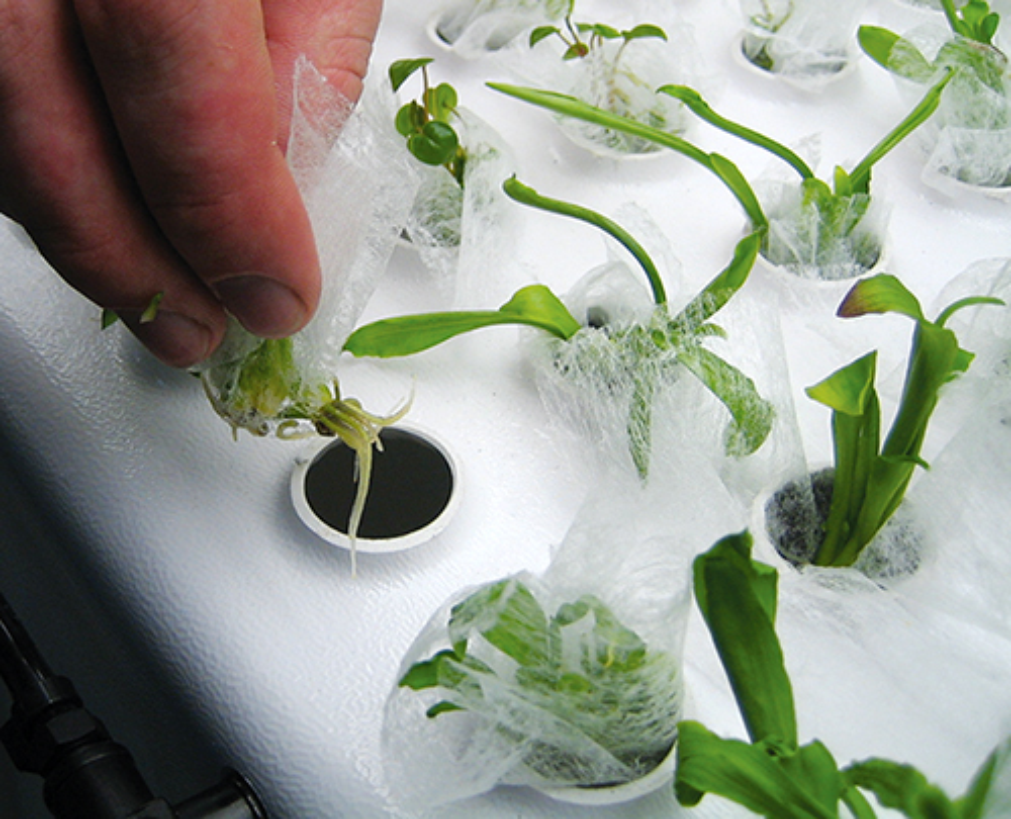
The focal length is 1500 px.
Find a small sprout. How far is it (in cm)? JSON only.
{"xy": [631, 340], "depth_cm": 24.6}
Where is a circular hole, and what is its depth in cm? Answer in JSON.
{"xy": [389, 488], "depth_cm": 24.1}
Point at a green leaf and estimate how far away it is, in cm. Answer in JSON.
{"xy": [639, 132], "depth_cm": 26.9}
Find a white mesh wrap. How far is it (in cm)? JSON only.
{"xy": [340, 217], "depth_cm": 22.5}
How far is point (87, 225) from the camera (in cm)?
20.3
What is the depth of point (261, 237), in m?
0.205
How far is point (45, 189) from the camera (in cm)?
20.0
